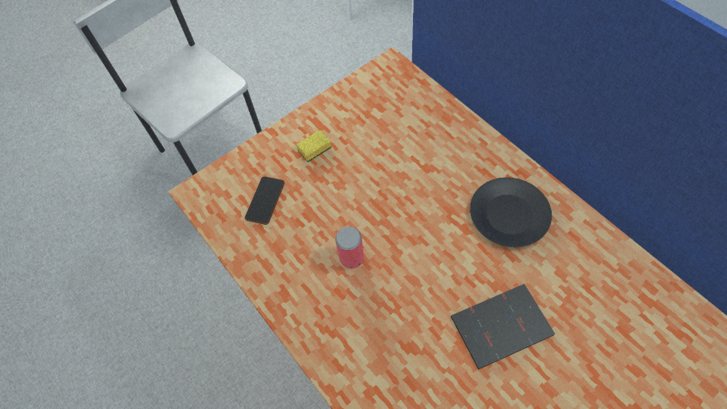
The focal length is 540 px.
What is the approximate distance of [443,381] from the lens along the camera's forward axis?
128.1cm

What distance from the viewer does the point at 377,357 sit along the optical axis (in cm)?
131.8

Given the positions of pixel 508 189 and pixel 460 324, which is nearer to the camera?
pixel 460 324

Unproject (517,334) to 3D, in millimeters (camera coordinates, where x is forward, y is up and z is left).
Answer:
(1317, -316, -373)

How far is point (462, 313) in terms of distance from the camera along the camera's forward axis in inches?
53.17

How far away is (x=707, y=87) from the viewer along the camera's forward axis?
1.122m

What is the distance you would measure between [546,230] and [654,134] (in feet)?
1.138

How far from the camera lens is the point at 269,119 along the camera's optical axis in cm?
288.7

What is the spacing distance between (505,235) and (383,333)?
42.2 centimetres

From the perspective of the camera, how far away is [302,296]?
1408mm

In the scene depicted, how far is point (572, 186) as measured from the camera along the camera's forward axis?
167.7cm

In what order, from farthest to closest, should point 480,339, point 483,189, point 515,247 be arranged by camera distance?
point 483,189 > point 515,247 > point 480,339

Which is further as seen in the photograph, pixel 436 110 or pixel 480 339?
pixel 436 110

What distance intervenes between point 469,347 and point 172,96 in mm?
1747

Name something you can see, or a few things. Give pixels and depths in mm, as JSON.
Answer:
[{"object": "sponge", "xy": [314, 145], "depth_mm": 1610}, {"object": "phone", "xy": [264, 200], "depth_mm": 1551}, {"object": "can", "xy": [350, 247], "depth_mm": 1336}, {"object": "plate", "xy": [510, 212], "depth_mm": 1494}]

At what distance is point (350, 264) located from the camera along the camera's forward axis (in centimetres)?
141.0

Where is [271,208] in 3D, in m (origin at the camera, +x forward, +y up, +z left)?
(1.538, -0.010, 0.261)

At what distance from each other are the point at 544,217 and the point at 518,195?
0.097 meters
